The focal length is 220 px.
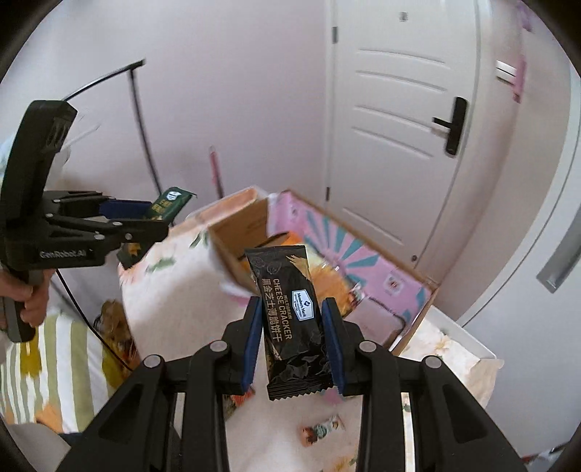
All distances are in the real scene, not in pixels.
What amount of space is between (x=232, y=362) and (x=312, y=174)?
1.411 m

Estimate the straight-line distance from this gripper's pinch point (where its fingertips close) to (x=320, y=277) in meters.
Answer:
0.197

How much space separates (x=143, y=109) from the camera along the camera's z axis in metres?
0.569

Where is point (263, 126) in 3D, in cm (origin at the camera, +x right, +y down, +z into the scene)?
(-13.5, -59.3, 96.4)

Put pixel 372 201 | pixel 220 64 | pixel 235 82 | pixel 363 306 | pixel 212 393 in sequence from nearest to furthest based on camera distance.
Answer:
pixel 212 393 < pixel 363 306 < pixel 220 64 < pixel 235 82 < pixel 372 201

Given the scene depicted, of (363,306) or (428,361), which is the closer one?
(428,361)

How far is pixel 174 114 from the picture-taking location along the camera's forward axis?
0.667 meters

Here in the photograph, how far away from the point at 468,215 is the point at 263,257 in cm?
109.5

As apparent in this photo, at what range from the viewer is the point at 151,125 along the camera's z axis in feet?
2.078

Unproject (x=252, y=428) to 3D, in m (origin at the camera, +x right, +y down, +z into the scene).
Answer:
(-0.049, 0.228, 0.209)

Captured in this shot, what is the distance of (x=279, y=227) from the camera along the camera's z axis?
0.435 meters

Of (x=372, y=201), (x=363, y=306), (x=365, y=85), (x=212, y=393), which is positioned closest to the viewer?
(x=212, y=393)

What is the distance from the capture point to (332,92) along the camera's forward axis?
1.016 metres

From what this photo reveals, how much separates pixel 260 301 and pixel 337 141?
1.308 metres

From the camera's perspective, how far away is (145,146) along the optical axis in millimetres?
471

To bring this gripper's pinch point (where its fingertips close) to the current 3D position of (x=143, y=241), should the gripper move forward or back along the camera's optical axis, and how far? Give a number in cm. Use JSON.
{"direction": "forward", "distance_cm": 1.9}

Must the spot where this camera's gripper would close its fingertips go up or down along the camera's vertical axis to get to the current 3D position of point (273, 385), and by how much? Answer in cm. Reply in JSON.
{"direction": "down", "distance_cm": 3.0}

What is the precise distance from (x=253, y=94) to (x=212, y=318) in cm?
95.1

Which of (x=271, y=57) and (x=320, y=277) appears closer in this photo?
(x=320, y=277)

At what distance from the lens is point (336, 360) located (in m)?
0.076

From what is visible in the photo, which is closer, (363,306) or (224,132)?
(363,306)

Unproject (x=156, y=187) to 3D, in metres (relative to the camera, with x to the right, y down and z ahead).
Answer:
(-0.399, -0.179, 0.558)

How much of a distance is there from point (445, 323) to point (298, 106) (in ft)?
3.788

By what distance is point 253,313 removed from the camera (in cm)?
10.2

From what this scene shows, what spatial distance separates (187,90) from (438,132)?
106.4cm

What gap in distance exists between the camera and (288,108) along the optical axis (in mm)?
982

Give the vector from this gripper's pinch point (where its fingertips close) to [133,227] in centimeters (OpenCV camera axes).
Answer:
(-11.5, -5.1, 0.3)
